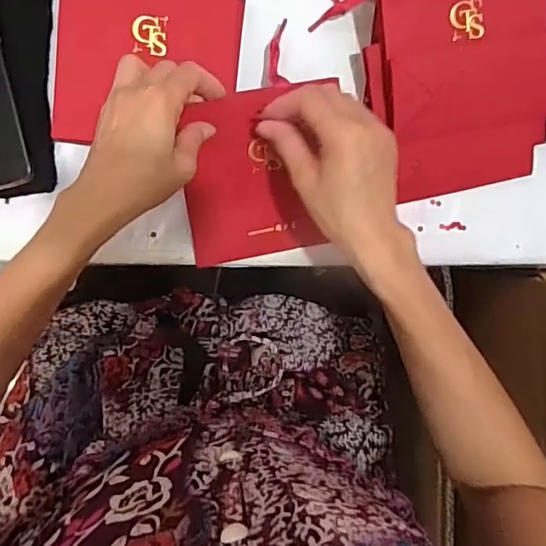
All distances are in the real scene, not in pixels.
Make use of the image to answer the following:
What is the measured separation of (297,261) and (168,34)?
0.726 feet

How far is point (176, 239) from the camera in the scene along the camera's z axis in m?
0.450

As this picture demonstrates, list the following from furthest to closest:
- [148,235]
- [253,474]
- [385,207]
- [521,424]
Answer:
1. [148,235]
2. [521,424]
3. [385,207]
4. [253,474]

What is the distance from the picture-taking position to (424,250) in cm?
48.4

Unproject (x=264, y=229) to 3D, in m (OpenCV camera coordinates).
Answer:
(-0.008, -0.040, 0.453)

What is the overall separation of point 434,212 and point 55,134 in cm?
33.4

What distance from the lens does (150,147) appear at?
323 millimetres

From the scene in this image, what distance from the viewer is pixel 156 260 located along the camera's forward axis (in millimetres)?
450

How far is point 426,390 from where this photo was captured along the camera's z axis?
0.405m

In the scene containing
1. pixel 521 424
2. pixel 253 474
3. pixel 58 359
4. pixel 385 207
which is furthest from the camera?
pixel 58 359

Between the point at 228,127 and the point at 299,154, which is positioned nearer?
the point at 299,154

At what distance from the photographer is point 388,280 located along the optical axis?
36.6 cm

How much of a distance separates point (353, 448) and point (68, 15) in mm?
438

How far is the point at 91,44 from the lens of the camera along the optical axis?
1.290 ft

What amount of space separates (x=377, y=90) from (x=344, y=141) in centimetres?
12.3

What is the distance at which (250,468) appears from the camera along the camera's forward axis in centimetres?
31.2

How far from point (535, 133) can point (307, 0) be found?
0.771 ft

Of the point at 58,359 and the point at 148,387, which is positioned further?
the point at 58,359

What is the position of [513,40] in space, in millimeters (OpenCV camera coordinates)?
(199, -194, 426)

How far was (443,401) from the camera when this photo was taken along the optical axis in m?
0.399

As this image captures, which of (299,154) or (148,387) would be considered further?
(148,387)

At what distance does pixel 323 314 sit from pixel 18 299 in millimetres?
330

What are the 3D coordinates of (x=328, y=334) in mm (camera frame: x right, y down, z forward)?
(58, 62, 575)
